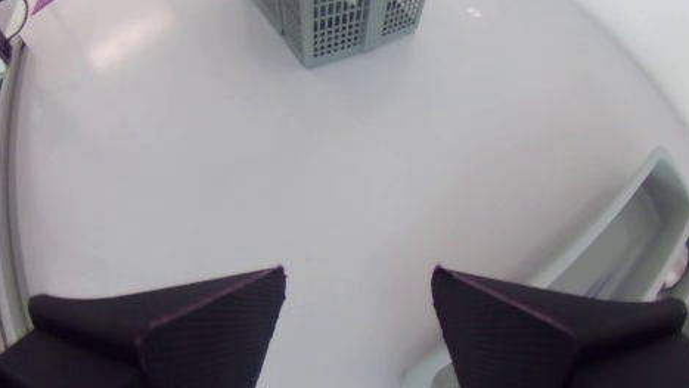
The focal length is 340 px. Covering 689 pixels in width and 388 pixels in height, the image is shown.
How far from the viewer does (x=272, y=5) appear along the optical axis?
305mm

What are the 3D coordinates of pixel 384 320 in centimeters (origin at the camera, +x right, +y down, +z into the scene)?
(2.7, 9.0, 22.5)

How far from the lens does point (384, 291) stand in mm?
234

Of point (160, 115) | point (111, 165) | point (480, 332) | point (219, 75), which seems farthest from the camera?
point (219, 75)

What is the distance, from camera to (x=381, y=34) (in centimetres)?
31.7

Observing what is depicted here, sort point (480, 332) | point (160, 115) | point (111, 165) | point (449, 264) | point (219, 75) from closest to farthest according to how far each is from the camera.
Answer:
point (480, 332), point (449, 264), point (111, 165), point (160, 115), point (219, 75)

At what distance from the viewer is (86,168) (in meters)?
0.263

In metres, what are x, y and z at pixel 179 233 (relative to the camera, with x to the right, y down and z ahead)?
(-0.132, 0.032, 0.244)

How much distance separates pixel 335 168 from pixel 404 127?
0.075 metres

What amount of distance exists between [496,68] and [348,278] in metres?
0.280

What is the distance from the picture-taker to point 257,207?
0.256 metres

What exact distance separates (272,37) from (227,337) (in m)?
0.335

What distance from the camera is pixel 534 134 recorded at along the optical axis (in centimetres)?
29.7

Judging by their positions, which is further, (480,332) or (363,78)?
(363,78)

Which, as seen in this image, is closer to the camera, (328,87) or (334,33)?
(334,33)

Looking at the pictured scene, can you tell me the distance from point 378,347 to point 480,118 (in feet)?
0.743

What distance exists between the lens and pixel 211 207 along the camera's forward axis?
0.254m

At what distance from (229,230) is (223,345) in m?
0.186

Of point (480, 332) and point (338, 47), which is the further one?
point (338, 47)

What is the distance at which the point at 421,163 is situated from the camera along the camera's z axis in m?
0.277

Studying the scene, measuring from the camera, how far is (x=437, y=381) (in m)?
0.205

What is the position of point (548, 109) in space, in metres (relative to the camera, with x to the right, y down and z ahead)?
(0.223, -0.093, 0.313)

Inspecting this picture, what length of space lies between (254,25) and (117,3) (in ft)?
0.922
